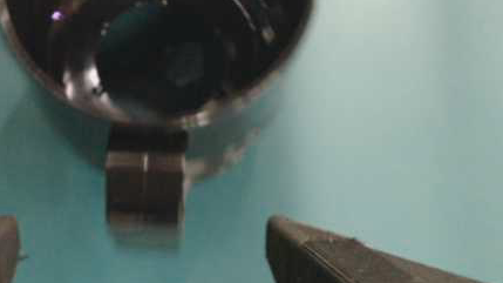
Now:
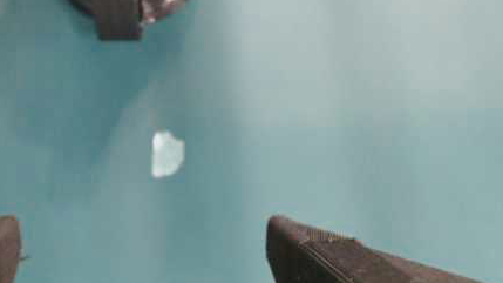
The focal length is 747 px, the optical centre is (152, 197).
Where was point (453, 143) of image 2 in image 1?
out of view
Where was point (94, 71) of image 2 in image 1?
[109, 253]
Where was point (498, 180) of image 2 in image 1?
out of view
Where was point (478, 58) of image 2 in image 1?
out of view
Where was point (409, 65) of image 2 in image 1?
out of view
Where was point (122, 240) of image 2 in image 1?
out of view
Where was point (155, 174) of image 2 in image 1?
out of view
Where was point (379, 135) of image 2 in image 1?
out of view
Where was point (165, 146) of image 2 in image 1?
out of view
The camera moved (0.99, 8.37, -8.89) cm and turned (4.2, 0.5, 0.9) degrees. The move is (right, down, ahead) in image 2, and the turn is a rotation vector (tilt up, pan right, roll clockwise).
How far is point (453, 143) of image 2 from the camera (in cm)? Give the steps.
In image 1: out of view, so can't triangulate
Estimated depth ≈ 28.8 cm
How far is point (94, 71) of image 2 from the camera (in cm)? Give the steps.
In image 1: (109, 253)
Lens distortion: small
With the camera's turn undone = (109, 253) rotated by (-4.2, -0.5, -0.9) degrees = (103, 309)
Shift in y = 309 - 71 = 238 px
Pixels from centre = 309 - 197 = 112 px
Depth = (focal length · move down - pixels from centre · move ahead) / shift = (747 · 8.37 - 112 · (-8.89)) / 238 = (6252.39 - (-995.68)) / 238 = 7248.07 / 238 = 30.5 cm
